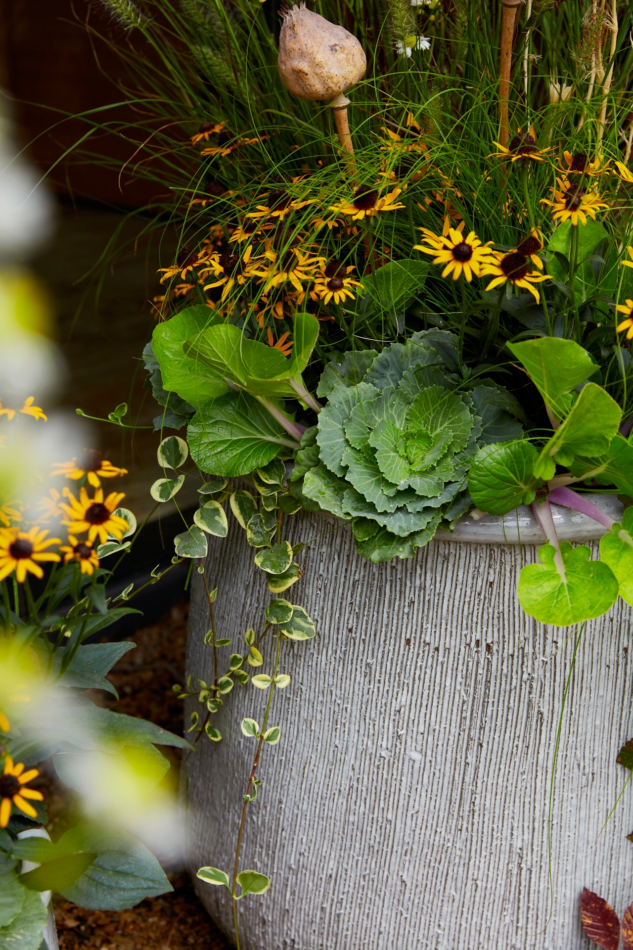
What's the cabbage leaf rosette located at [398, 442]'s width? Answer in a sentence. The width of the cabbage leaf rosette located at [398, 442] is 7.3 in.
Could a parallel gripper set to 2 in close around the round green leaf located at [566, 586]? Nope
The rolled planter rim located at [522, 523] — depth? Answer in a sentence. In camera coordinates, the rolled planter rim located at [522, 523] has a depth of 39.4 in.
